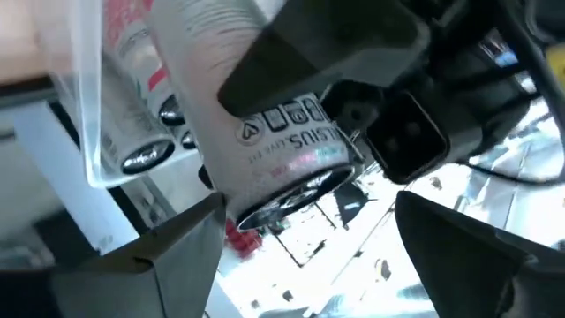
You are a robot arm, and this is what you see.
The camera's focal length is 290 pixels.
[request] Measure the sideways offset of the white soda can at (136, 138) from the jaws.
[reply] 12.9 centimeters left
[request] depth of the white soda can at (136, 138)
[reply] 23.8 centimeters
